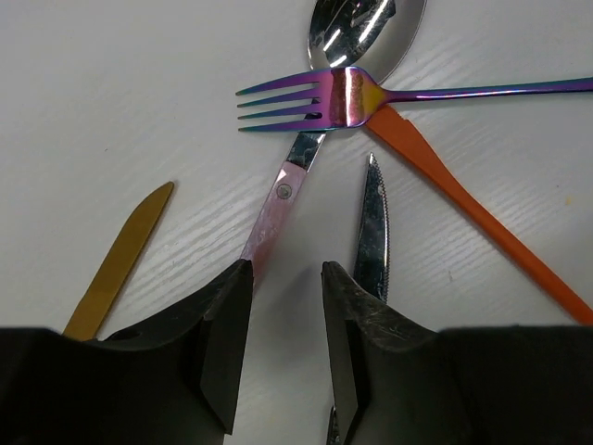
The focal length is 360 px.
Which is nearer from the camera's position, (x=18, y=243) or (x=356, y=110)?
(x=356, y=110)

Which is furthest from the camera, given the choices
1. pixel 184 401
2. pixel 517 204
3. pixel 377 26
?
pixel 517 204

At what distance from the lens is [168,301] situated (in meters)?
0.167

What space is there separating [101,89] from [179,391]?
0.144m

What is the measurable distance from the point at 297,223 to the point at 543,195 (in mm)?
108

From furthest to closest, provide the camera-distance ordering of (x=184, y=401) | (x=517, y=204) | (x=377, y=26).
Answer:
(x=517, y=204) > (x=377, y=26) > (x=184, y=401)

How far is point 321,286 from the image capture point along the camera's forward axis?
0.157 metres

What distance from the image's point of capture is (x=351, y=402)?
72 mm

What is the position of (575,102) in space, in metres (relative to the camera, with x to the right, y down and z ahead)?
(0.117, -0.053, 0.151)

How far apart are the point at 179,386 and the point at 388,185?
12.0 cm

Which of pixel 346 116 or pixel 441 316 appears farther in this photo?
pixel 441 316

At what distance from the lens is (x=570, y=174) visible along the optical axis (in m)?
0.155

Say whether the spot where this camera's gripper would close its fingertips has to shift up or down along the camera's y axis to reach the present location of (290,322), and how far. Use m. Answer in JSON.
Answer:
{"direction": "down", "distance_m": 0.027}

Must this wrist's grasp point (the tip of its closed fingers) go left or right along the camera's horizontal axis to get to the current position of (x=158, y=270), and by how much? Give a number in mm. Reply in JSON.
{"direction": "left", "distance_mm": 58}

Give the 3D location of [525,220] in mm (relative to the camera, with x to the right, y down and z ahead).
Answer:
(99, -3, 158)

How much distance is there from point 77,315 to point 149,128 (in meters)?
0.093

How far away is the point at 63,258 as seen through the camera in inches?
6.56

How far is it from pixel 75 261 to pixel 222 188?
78 mm

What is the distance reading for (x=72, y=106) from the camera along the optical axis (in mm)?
158

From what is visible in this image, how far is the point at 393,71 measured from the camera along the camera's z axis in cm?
14.8

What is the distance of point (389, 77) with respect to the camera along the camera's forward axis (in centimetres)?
15.2

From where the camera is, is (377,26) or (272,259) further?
(272,259)

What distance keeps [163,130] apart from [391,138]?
3.88 inches

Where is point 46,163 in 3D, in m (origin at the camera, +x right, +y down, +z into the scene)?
(-0.114, -0.029, 0.162)

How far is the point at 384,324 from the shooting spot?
81mm

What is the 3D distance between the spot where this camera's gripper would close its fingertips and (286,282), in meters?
0.017

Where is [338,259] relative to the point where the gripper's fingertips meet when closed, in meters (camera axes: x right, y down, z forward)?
(0.023, -0.002, 0.013)
